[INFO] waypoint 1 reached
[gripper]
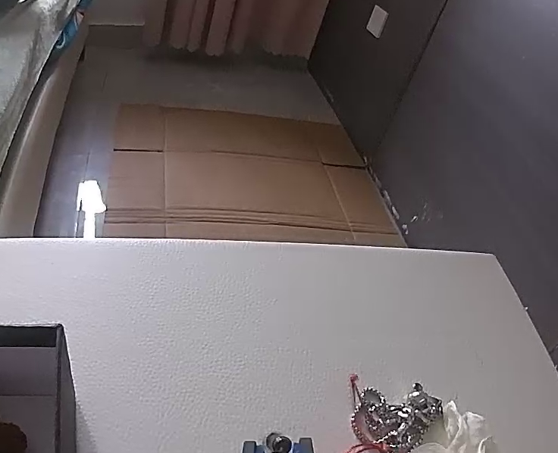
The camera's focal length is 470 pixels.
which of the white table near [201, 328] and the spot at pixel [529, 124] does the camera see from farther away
spot at pixel [529, 124]

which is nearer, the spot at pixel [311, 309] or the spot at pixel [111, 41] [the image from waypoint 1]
spot at pixel [311, 309]

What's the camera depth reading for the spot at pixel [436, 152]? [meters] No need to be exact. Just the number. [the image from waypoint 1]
1.02

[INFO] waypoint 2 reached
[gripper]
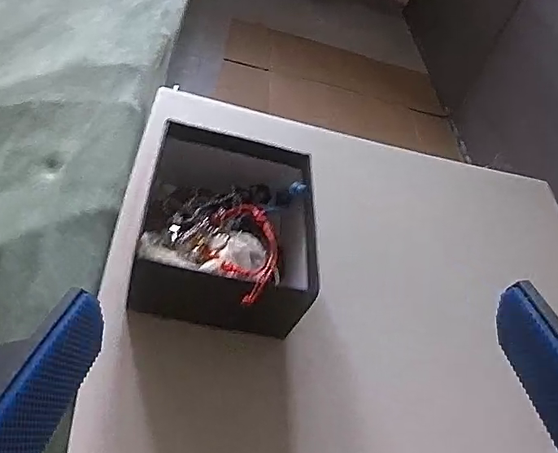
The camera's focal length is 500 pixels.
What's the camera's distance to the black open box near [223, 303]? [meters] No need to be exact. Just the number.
0.29

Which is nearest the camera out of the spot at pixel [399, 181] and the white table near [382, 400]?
white table near [382, 400]

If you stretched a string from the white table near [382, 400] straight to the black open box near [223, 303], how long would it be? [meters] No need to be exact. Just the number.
0.12

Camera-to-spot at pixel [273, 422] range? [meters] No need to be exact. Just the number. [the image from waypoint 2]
0.28

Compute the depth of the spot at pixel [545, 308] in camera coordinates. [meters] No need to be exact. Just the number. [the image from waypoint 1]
0.69

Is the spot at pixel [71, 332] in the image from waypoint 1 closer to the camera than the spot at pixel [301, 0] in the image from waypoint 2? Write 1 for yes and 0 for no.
1

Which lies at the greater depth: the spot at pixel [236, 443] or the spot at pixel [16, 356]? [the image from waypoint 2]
spot at pixel [236, 443]

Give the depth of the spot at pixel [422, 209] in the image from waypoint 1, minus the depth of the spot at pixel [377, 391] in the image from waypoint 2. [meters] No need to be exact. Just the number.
0.74

